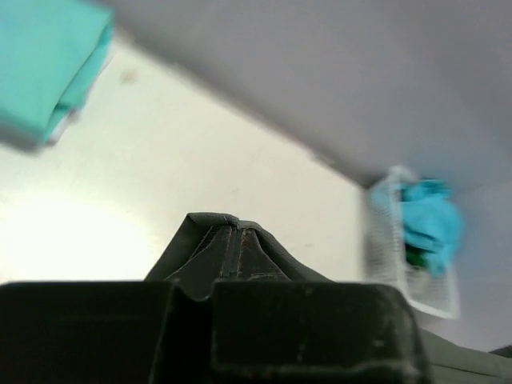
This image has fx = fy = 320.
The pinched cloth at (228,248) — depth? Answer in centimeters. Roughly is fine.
11cm
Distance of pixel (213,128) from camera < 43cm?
no
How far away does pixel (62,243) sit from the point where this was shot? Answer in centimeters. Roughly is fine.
39cm
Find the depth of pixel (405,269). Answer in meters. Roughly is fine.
0.76m
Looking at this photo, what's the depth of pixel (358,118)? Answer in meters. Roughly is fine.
0.67m
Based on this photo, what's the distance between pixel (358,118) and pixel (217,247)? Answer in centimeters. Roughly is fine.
64cm
